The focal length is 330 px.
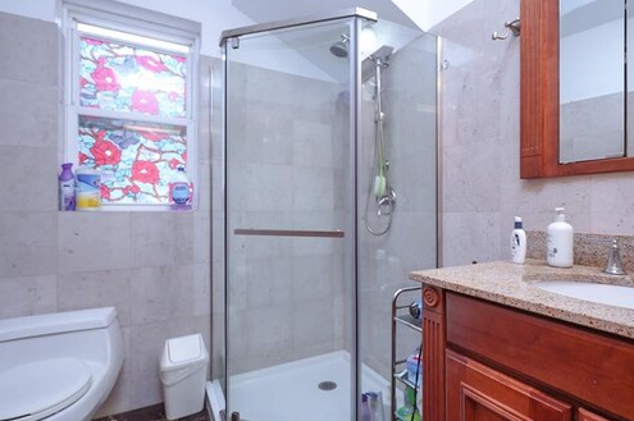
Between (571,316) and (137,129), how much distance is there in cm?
216

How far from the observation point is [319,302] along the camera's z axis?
76.4 inches

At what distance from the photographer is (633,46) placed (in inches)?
38.7

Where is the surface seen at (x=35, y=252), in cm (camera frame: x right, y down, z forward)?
(-133, 20, 163)

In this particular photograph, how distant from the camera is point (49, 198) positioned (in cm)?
166

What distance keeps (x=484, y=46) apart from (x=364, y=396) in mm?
1612

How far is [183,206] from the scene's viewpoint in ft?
6.63

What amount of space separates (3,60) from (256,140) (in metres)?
1.17

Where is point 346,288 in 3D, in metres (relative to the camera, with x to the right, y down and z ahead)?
(0.14, 0.37, 1.55)

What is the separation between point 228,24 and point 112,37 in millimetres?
652

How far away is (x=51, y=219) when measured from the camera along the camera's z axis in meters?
1.66

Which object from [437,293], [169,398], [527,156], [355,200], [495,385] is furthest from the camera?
[169,398]

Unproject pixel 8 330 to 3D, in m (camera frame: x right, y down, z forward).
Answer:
(-1.30, 0.51, 1.46)

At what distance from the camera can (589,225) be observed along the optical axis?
1.07m

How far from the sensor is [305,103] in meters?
1.91

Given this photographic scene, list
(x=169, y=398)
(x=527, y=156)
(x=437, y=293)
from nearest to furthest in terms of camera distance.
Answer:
1. (x=437, y=293)
2. (x=527, y=156)
3. (x=169, y=398)

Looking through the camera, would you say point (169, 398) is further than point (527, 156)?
Yes

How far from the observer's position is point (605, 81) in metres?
1.04

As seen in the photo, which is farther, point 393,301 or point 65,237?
point 65,237

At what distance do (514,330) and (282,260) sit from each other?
1369mm

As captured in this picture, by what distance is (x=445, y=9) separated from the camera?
5.19 feet

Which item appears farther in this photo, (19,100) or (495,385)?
(19,100)

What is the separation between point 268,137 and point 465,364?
4.92 feet
